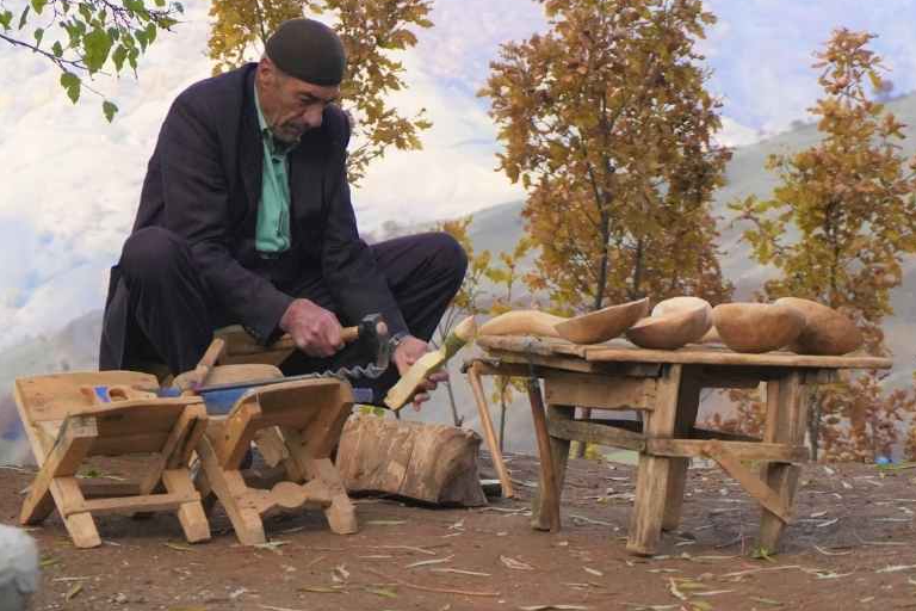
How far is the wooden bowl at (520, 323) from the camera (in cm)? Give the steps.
Endpoints: (478, 329), (556, 330)
Actual size ≈ 24.4 cm
Size in pixels = √((556 - 478)² + (330 - 329)²) = 78 px
Focal length ≈ 1420 px
Distance from the camera = focal length · actual size / size in pixels = 1420 · 24.4 / 78 = 444.2 cm
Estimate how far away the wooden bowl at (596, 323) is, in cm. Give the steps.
Endpoints: (558, 335), (649, 307)
Actual size ≈ 27.8 cm
Size in pixels = √((649 - 558)² + (335 - 307)²) = 95 px
Distance from the camera = focal length · actual size / size in pixels = 1420 · 27.8 / 95 = 415.5 cm
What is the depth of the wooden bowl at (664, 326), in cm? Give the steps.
Endpoints: (628, 339), (711, 323)
Actual size ≈ 24.3 cm
Size in pixels = √((711 - 628)² + (339 - 323)²) = 85 px
Distance from the camera = focal length · actual size / size in pixels = 1420 · 24.3 / 85 = 406.0 cm
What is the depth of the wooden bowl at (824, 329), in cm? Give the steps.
Endpoints: (775, 302), (863, 342)
Actual size ≈ 28.1 cm
Size in pixels = √((863 - 775)² + (342 - 302)²) = 97 px
Distance from the camera = focal length · actual size / size in pixels = 1420 · 28.1 / 97 = 411.4 cm
